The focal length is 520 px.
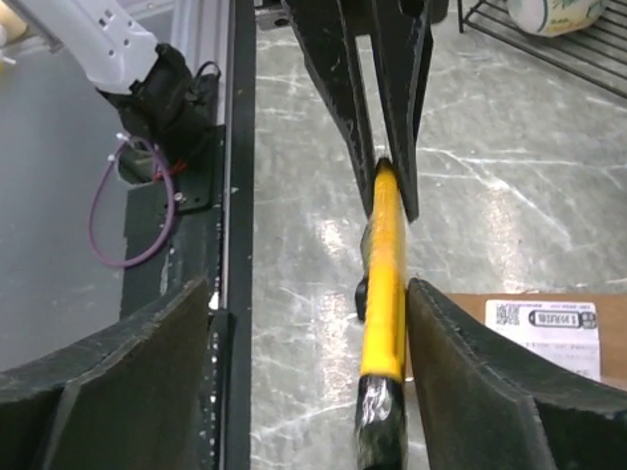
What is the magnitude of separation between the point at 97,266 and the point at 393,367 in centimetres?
57.4

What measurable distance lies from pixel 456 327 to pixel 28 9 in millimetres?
472

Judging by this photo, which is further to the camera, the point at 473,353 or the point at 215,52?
the point at 215,52

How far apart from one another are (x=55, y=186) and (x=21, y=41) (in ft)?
1.119

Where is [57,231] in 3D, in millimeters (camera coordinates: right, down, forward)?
(-323, -4, 664)

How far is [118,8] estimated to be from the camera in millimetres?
478

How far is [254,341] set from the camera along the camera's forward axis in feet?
1.720

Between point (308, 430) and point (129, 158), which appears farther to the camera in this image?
point (129, 158)

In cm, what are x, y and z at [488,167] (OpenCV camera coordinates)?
(17.7, -6.8, 52.4)

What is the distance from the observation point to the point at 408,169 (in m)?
0.185

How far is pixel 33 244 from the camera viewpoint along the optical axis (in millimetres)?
668

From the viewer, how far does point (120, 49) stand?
490 millimetres

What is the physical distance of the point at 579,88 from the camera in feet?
1.730

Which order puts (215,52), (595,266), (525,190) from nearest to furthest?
(595,266), (525,190), (215,52)

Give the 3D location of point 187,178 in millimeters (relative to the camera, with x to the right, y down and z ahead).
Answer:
(-149, -67, 626)

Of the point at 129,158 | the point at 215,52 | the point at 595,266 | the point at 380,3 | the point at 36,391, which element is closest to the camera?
the point at 36,391

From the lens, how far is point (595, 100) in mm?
516

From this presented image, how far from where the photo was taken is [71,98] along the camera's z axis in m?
0.767

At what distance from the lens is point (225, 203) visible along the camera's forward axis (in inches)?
23.96

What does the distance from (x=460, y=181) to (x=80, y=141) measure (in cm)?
51.5

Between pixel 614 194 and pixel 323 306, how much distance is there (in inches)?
11.51

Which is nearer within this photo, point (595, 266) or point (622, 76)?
point (595, 266)

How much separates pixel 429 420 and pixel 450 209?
0.424m
